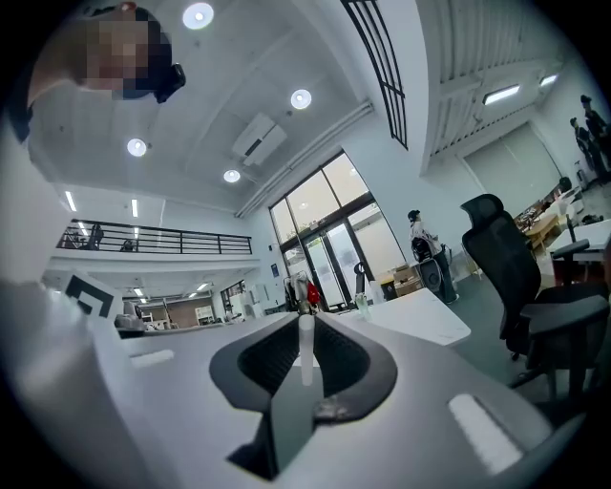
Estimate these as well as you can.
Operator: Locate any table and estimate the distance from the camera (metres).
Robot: x=420, y=322, 0.43 metres
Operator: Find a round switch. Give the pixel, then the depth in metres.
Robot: I can't see the round switch here.
